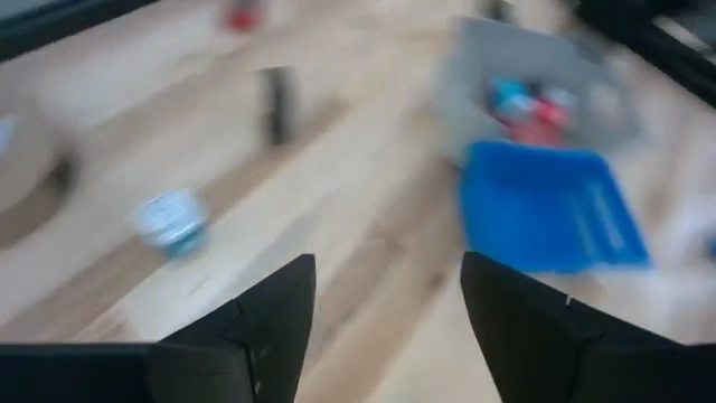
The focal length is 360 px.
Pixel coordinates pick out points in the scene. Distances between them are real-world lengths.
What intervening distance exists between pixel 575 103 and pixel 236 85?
1.283ft

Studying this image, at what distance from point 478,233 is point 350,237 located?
117 millimetres

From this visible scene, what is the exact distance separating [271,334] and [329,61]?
1.253ft

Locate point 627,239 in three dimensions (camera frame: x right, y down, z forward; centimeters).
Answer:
(24.4, 3.1, 32.9)

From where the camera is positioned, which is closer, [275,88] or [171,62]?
[275,88]

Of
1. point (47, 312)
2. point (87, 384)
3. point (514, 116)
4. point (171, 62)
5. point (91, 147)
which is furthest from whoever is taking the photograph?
point (514, 116)

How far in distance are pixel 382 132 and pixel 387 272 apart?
0.485 feet

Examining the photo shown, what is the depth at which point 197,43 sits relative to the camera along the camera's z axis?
0.364m

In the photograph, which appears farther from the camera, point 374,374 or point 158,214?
point 374,374

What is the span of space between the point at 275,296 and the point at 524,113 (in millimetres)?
372

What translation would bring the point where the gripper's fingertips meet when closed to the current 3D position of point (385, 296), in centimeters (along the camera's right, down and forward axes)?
(1.0, 5.6, 19.0)

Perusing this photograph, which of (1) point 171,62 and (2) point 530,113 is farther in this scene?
(2) point 530,113

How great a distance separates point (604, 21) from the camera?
57.9cm

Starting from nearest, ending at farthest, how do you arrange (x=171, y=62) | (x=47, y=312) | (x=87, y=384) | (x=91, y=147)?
(x=87, y=384) → (x=47, y=312) → (x=91, y=147) → (x=171, y=62)

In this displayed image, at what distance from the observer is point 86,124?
0.976 feet

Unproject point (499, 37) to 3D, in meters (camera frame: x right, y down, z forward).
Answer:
(0.148, -0.178, 0.383)

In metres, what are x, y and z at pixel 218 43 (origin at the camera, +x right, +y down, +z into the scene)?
(-0.146, -0.167, 0.372)

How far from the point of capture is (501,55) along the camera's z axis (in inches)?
15.89

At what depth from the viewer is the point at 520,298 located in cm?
7.5

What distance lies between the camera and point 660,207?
434mm

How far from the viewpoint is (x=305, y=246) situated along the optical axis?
300mm

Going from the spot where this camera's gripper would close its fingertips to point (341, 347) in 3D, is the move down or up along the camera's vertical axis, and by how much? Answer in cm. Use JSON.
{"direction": "down", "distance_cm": 8.9}

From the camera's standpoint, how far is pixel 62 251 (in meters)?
0.253

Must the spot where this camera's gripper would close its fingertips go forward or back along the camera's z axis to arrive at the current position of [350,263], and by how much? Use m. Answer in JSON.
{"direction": "forward", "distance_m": 0.194}

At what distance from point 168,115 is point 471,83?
1.097 feet

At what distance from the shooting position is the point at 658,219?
42.4 centimetres

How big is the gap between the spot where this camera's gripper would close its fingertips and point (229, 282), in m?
0.200
